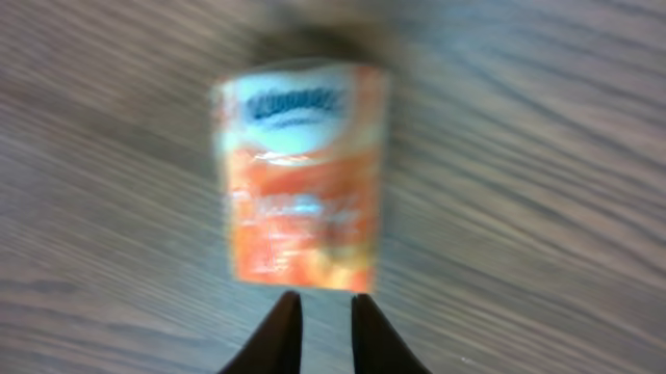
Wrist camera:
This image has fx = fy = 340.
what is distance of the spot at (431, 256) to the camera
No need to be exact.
Roughly 14 cm
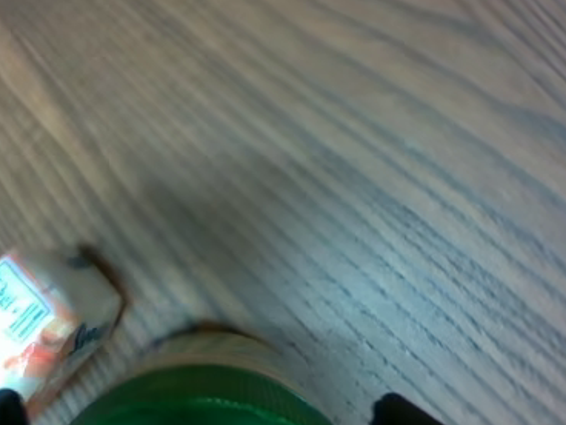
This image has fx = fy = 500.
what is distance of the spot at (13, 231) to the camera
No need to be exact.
Roughly 15 cm
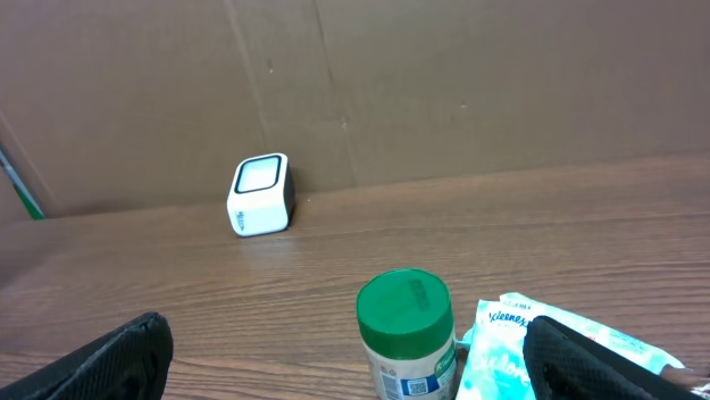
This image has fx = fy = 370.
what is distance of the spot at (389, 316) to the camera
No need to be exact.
Roughly 24 cm
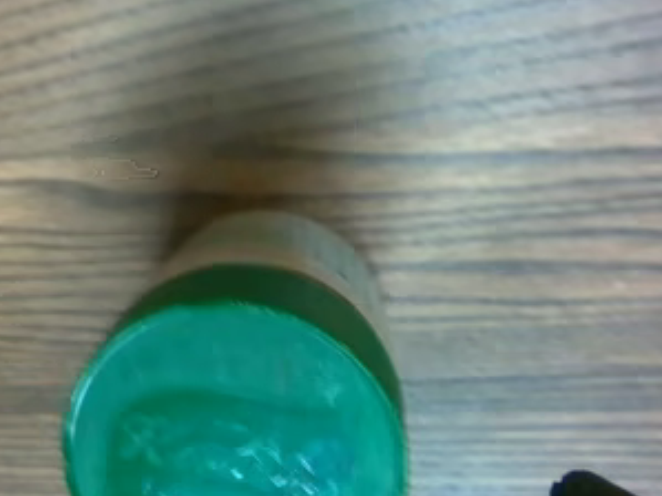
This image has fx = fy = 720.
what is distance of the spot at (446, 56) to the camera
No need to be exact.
Roughly 20 cm
